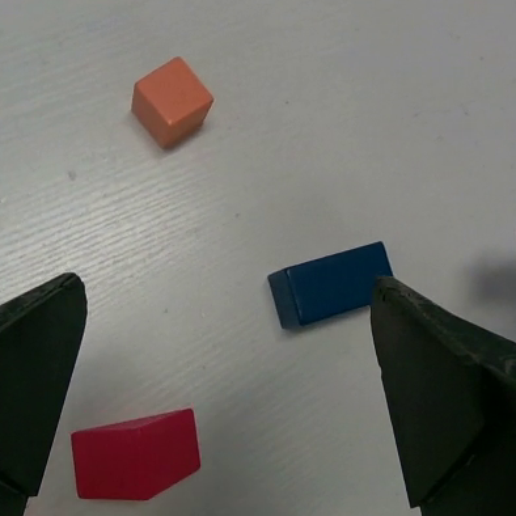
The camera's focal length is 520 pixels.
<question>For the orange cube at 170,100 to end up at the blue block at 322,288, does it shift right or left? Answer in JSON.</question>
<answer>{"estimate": "right"}</answer>
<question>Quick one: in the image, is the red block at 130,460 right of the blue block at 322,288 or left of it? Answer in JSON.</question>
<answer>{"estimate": "left"}</answer>
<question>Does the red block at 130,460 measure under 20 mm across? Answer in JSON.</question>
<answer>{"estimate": false}</answer>
